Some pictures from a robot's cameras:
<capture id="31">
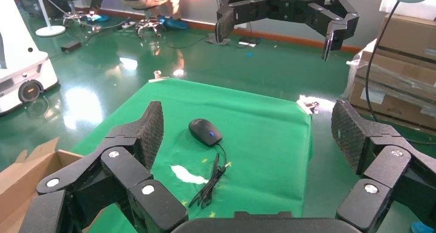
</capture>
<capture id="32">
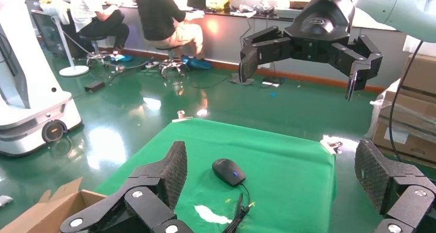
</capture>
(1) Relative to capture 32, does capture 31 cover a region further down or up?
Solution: down
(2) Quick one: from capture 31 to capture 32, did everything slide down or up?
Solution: down
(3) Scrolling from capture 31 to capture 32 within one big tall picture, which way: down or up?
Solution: up
